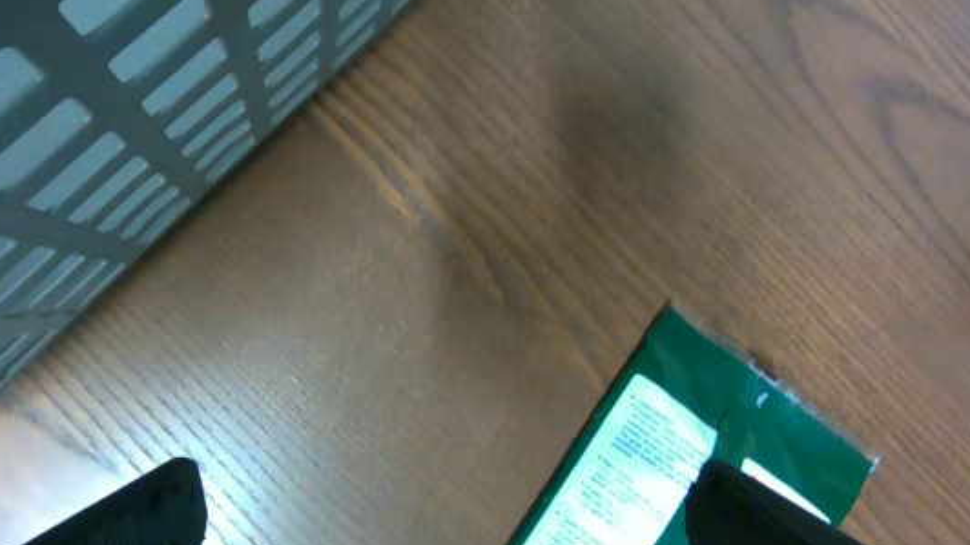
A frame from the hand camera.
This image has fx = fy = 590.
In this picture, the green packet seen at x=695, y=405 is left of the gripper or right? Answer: right
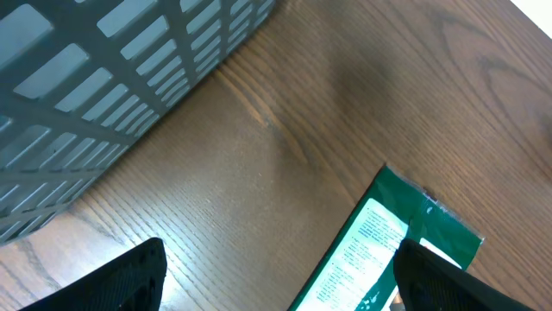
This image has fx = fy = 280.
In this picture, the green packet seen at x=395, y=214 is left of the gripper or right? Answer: right
